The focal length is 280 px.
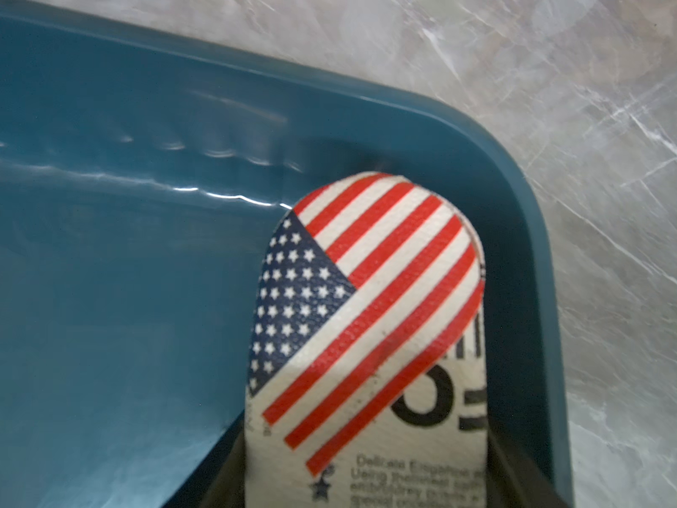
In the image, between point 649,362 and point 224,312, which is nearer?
point 224,312

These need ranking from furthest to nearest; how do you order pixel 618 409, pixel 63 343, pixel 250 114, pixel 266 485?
1. pixel 618 409
2. pixel 63 343
3. pixel 250 114
4. pixel 266 485

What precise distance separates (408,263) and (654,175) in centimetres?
27.0

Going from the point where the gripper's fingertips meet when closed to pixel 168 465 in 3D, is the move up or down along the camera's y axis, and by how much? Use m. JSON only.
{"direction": "down", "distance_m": 0.034}

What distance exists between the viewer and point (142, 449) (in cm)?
12.5

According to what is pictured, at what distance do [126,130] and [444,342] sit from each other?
0.138 meters

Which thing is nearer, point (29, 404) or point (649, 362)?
point (29, 404)

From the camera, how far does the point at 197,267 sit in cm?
14.0

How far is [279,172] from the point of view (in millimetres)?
132

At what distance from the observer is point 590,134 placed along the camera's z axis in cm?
20.4

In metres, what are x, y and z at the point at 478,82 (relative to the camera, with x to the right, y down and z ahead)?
(0.100, -0.113, 0.198)

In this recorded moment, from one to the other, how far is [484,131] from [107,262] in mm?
169

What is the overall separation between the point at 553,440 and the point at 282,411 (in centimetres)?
8.2

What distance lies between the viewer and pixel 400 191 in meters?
0.070

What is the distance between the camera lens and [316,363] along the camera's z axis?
6.4cm

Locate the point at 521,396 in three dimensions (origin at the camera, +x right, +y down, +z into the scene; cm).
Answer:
(6.3, 4.6, 9.5)

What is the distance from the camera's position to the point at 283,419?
64mm

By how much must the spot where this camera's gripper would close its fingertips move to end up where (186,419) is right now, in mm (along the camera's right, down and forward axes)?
(-71, 18, 34)

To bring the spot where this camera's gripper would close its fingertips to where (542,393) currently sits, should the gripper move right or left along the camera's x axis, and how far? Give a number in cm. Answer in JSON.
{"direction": "right", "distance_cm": 6.0}

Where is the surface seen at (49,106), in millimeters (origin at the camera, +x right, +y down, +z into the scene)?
(-108, -52, 111)

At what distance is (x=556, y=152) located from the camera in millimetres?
196

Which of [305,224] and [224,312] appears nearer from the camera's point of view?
[305,224]

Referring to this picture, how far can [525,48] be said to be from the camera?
212 mm

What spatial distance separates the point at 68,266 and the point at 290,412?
0.134m

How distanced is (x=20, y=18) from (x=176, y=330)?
109 mm

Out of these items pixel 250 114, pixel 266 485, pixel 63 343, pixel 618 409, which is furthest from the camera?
pixel 618 409

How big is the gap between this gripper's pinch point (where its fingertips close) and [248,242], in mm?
89
